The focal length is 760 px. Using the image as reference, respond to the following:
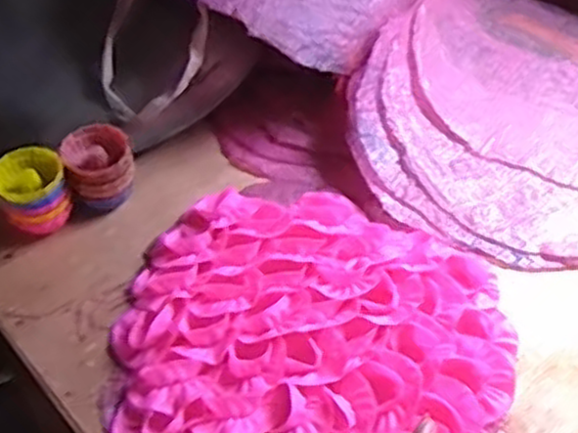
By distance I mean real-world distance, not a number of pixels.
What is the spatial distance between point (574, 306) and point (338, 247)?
21.6cm

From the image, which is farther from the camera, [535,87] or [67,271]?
[535,87]

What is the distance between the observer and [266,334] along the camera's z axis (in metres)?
0.623

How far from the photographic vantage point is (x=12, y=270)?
701mm

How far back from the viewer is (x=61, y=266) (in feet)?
2.314

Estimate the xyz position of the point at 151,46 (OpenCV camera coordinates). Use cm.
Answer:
(-15.4, -18.9, 86.2)

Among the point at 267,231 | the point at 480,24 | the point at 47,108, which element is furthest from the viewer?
the point at 480,24

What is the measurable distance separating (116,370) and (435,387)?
0.262 m

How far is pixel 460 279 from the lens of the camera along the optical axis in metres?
0.668

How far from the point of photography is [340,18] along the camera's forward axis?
0.789 m

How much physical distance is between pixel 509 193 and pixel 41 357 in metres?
0.465

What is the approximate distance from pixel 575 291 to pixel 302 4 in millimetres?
380

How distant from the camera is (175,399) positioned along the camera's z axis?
1.946 feet

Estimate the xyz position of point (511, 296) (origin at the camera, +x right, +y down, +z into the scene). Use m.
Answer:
(0.199, 0.072, 0.672)

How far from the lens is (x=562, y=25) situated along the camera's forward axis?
3.059 ft

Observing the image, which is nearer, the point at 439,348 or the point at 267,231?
the point at 439,348

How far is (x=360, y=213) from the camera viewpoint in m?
0.731

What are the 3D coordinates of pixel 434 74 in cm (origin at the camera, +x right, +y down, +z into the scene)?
(15.8, -15.3, 83.5)

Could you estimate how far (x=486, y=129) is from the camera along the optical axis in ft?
2.668

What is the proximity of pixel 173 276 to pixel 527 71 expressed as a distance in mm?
479

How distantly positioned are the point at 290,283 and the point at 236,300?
0.050m

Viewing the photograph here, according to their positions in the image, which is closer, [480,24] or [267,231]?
[267,231]

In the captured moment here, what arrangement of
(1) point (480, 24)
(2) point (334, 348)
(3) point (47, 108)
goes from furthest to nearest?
1. (1) point (480, 24)
2. (3) point (47, 108)
3. (2) point (334, 348)
